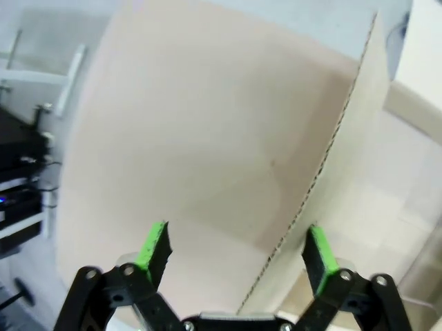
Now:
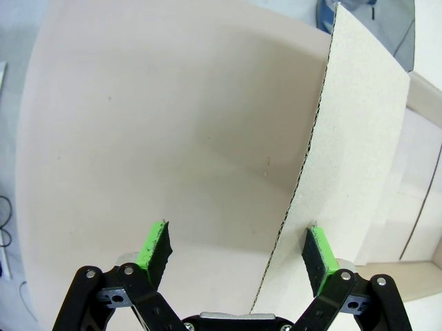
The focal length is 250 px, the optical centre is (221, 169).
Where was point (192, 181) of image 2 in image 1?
[205, 167]
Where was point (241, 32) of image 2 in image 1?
[263, 48]
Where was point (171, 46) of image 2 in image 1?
[205, 55]
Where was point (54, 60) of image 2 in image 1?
[114, 53]
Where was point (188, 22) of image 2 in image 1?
[221, 36]
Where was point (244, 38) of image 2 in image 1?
[265, 54]
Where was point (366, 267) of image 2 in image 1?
hidden
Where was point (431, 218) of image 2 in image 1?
[437, 257]
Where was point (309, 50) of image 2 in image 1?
[323, 69]
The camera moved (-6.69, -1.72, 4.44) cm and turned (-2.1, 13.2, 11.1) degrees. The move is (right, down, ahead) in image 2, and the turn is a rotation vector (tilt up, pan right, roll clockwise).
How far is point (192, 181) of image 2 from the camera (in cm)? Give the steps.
In image 1: (205, 167)
Lens distortion: small
Without the rotation = (205, 167) rotated by (2.1, -13.2, -11.1) degrees = (145, 167)
Disparity in x = 145 - 192 = -47 px
Pixels from centre = 145 - 221 = -76 px
Depth = (focal length * move right - pixels from centre * move ahead) / disparity = (250 * (-6.69) - (-76) * 4.44) / (-47) = (-1672.5 - (-337.44)) / (-47) = -1335.06 / (-47) = 28.4 cm
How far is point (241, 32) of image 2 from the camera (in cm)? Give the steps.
In image 1: (263, 48)
Lens distortion: too large to triangulate
Depth by eye ~ 24.8 cm
